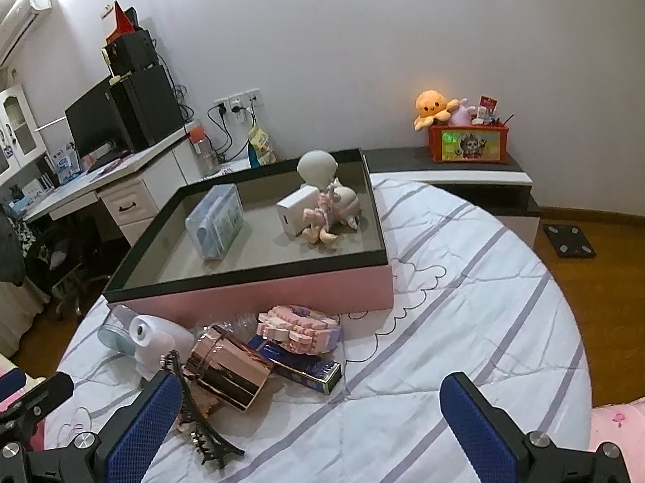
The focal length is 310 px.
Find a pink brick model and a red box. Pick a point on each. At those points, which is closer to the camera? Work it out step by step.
Pink brick model: at (299, 329), depth ~ 20.3 cm
Red box: at (478, 144), depth ~ 96.3 cm
Depths: 20.3 < 96.3
Answer: pink brick model
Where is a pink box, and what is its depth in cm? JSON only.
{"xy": [269, 268], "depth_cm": 22.7}
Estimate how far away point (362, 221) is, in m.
0.34
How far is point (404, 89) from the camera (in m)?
1.06
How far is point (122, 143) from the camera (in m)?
1.33
